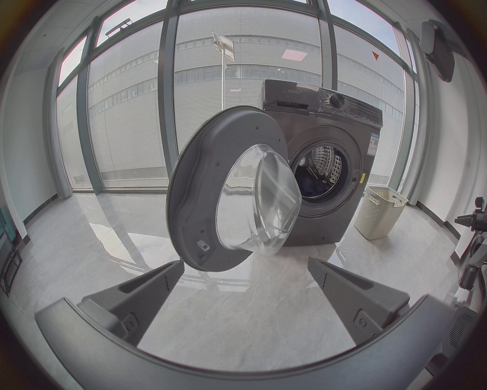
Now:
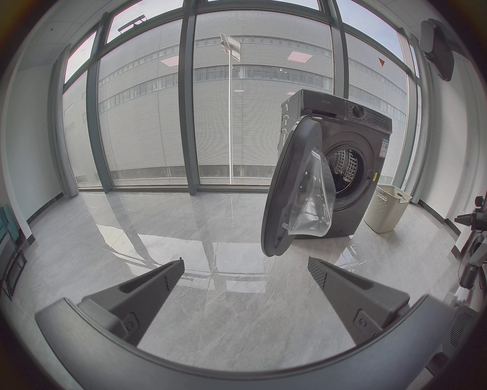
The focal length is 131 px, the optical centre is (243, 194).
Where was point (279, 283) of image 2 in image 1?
[245, 294]
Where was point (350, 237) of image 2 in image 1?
[336, 244]
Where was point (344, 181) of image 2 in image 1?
[329, 183]
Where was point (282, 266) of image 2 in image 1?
[252, 275]
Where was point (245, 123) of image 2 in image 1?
hidden
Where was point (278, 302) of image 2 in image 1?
[241, 314]
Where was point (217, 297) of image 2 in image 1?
[180, 302]
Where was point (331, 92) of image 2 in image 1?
[319, 87]
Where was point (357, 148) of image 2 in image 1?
[338, 145]
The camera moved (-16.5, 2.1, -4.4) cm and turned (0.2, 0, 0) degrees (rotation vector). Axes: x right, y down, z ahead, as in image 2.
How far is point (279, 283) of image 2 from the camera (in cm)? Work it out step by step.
Same point in image 1: (245, 294)
Lens distortion: too large to triangulate
Depth by eye ≈ 55.2 cm
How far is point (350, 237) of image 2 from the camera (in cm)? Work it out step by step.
Same point in image 1: (336, 244)
Lens distortion: too large to triangulate
Depth by eye ≈ 78.7 cm
